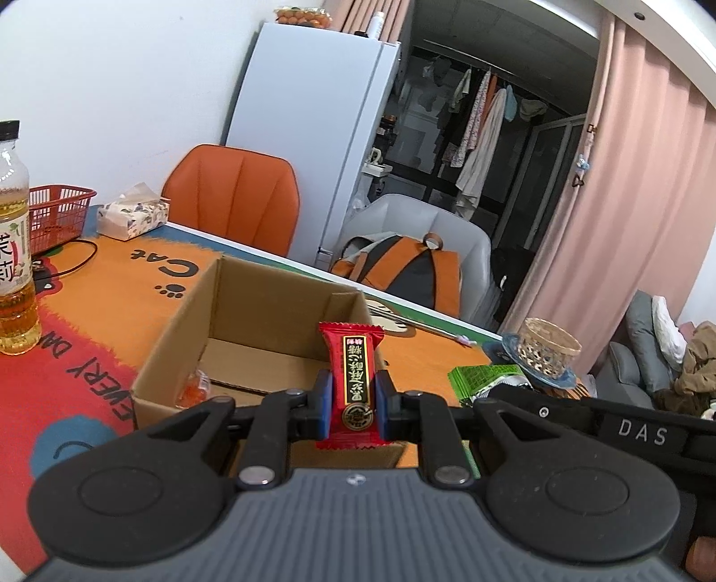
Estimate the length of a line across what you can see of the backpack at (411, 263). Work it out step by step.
Physical span ≈ 32.9 cm
Edges: (348, 240), (460, 281)
Span in pixels = √((460 - 348)² + (281 - 240)²) = 119 px
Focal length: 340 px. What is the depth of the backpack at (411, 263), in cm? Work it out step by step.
Depth = focal length × physical span / span in pixels = 340 × 32.9 / 119 = 94.0 cm
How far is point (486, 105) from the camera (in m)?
2.080
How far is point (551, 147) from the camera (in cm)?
227.9
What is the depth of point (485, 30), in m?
1.732
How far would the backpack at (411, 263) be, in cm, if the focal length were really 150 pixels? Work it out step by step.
Depth = focal length × physical span / span in pixels = 150 × 32.9 / 119 = 41.5 cm
